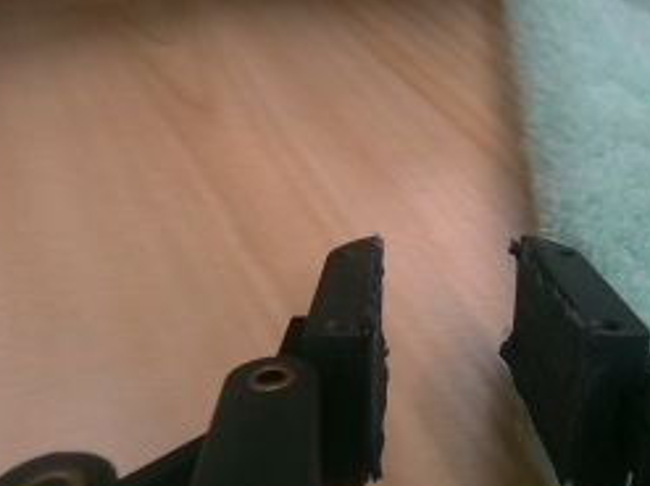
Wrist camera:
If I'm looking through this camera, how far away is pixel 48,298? 152 mm
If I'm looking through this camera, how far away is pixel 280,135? 169 mm
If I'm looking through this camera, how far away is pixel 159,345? 138 mm
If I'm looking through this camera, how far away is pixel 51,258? 160 mm
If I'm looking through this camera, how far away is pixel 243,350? 132 mm
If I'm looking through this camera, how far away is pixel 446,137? 156 mm
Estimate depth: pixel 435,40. 180 mm
